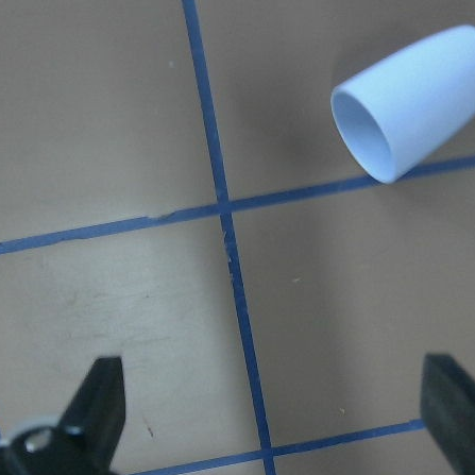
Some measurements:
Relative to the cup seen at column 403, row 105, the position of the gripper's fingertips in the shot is lower.
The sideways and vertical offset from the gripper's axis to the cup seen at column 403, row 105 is 9.5 centimeters right and 9.3 centimeters up.
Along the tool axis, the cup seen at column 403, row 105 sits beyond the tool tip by 19.7 centimeters.
